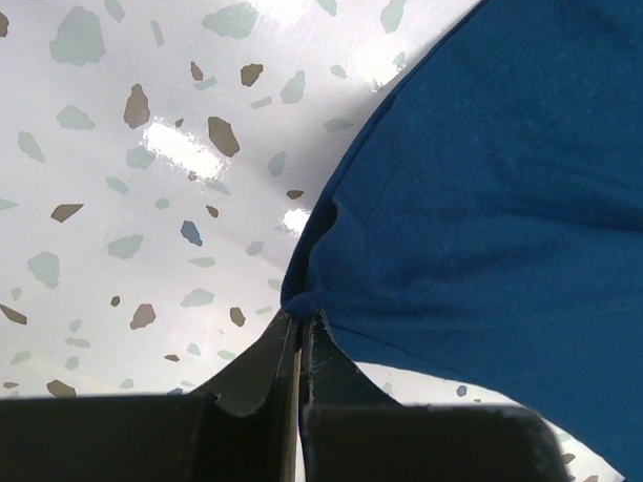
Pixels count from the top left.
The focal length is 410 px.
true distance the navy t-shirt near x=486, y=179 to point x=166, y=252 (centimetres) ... 18.2
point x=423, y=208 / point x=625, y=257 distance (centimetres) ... 13.1
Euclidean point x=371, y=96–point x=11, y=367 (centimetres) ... 26.8
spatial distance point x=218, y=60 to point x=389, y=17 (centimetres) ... 8.3
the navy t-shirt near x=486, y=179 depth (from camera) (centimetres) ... 22.3
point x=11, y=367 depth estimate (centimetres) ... 25.1
